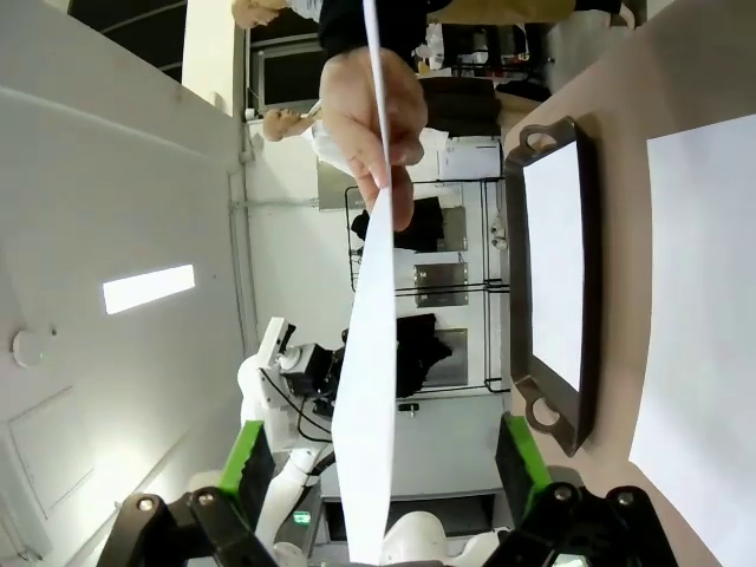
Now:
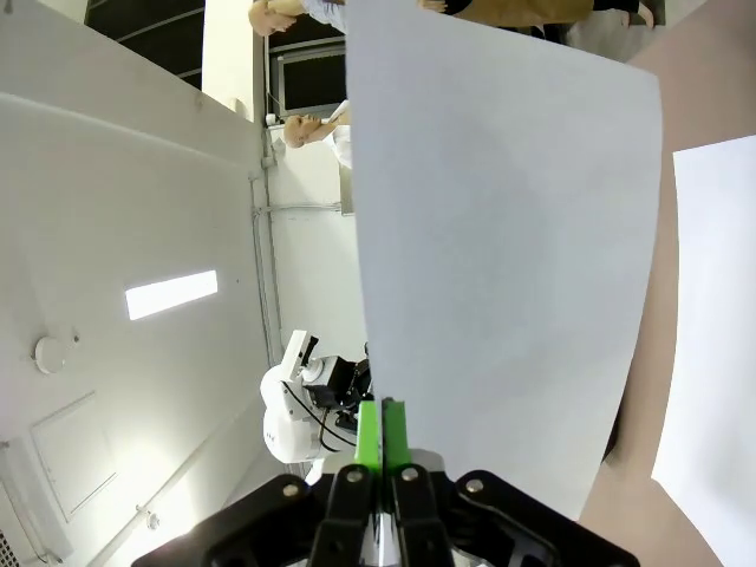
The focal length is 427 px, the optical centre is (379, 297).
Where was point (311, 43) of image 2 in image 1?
[292, 38]
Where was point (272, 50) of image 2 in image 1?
[253, 44]
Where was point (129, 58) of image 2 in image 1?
[112, 50]
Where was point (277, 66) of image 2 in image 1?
[257, 61]
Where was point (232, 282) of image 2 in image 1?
[209, 278]
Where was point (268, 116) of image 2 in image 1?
[247, 110]
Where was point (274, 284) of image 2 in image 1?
[251, 279]
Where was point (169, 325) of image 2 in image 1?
[146, 319]
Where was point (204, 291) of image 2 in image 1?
[182, 285]
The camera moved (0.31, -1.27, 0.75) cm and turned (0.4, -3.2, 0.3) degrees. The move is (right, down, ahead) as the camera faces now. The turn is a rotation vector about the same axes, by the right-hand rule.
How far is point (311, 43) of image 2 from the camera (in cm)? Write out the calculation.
Same point in image 1: (292, 38)
Lens distortion: too large to triangulate
Estimated depth ≈ 466.7 cm
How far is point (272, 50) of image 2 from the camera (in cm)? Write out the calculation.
Same point in image 1: (253, 44)
Lens distortion: too large to triangulate
Estimated depth ≈ 471.0 cm
